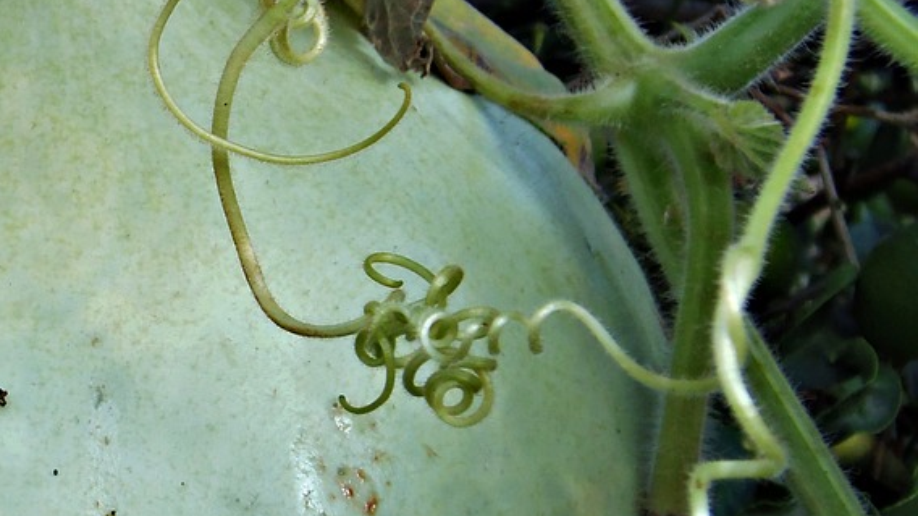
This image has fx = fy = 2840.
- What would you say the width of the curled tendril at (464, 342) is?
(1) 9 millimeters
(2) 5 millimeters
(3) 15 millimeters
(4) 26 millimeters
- 4
